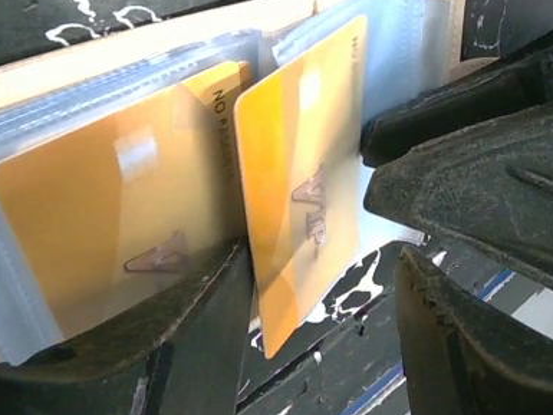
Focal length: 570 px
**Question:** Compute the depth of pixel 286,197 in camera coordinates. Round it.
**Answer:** about 0.15 m

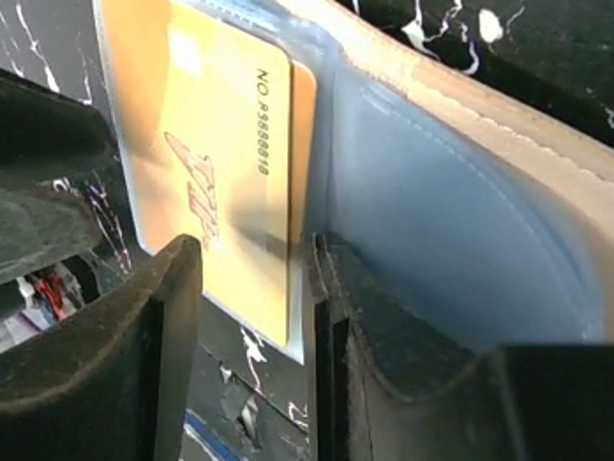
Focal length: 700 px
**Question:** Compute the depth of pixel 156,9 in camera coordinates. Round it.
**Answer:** about 0.14 m

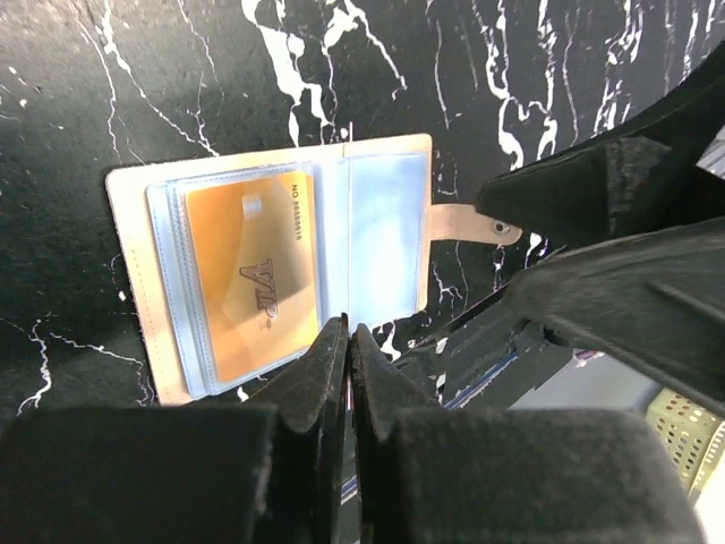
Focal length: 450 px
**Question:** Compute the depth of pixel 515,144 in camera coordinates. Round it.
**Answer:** about 0.29 m

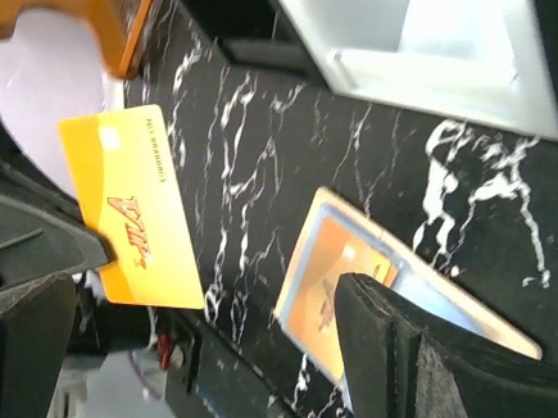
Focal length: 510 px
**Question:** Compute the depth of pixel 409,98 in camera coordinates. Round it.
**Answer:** about 0.23 m

